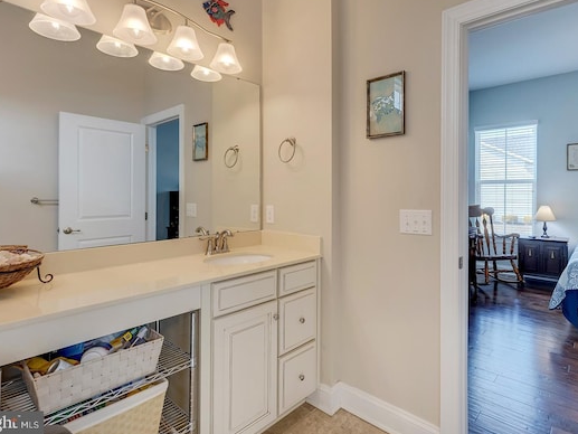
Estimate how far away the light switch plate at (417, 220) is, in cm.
165.2
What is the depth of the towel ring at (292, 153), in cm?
206.8
